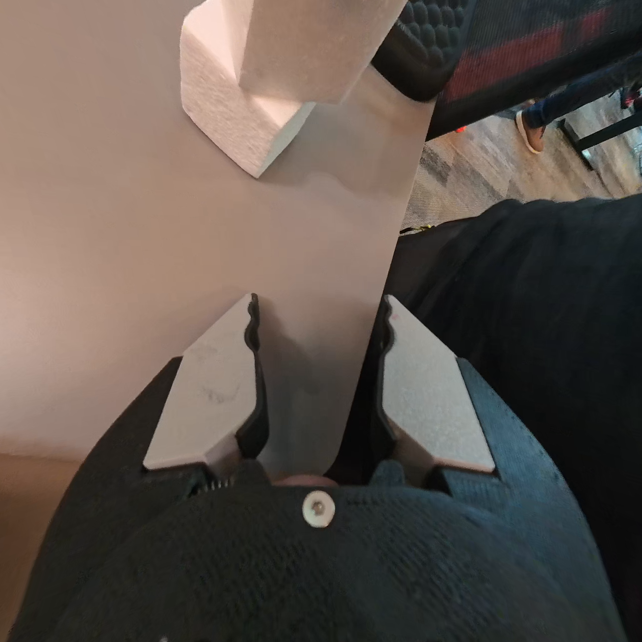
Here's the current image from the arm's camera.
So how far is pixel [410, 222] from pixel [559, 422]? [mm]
Best guess: 1347mm.

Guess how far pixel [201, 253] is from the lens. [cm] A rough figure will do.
I'd say 14cm.

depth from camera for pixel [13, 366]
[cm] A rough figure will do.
I'd say 11cm.

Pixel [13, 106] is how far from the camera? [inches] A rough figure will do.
It's about 4in away.

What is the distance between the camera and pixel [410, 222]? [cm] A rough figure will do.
133cm or so.

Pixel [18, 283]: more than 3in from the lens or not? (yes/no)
yes

